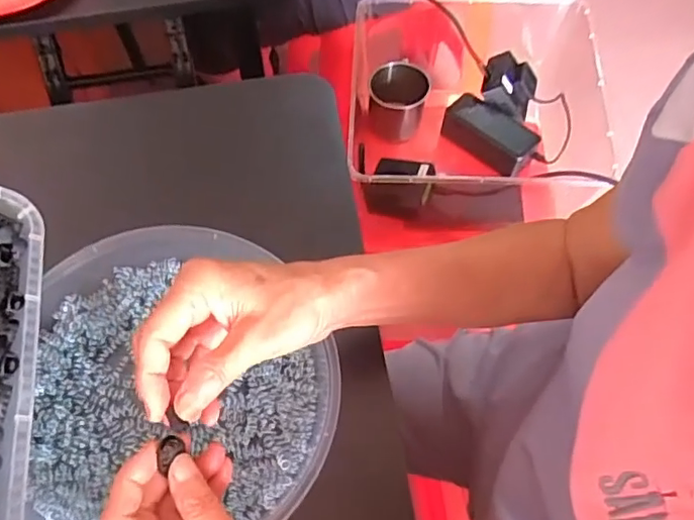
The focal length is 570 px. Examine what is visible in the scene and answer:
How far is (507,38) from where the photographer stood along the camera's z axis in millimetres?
1153

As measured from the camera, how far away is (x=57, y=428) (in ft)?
1.186

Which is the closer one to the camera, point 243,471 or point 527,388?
point 243,471

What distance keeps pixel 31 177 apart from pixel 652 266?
534 mm

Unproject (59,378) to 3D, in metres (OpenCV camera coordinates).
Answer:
(-0.204, 0.084, 0.380)

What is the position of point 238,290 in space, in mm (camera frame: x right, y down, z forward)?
(-56, 16, 285)

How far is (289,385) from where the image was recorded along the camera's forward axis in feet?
1.251

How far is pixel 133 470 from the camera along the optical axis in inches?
10.37

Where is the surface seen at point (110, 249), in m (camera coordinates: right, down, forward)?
(-0.177, -0.007, 0.411)

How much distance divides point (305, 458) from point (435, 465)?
31.6 cm

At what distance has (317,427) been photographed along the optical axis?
0.370 metres

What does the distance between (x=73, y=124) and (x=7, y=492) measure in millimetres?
353

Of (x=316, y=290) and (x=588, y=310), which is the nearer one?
(x=316, y=290)

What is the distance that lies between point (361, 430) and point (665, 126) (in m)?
0.439

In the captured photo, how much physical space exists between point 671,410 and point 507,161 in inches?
25.08

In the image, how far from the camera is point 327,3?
97.1 cm

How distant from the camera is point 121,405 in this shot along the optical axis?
1.232 ft

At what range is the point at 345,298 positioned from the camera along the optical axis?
0.314 m

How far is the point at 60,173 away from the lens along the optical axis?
54.7 centimetres

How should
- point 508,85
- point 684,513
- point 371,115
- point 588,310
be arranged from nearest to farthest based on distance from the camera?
point 684,513 → point 588,310 → point 508,85 → point 371,115

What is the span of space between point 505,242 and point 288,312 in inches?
6.71

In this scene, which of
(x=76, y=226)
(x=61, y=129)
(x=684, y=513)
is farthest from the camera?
(x=76, y=226)

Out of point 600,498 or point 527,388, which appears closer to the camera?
point 600,498
